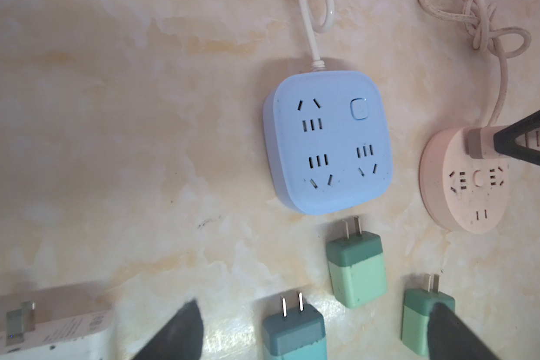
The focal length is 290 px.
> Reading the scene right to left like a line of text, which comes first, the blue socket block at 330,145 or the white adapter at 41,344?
the blue socket block
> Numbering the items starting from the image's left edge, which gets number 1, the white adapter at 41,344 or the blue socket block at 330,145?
the white adapter
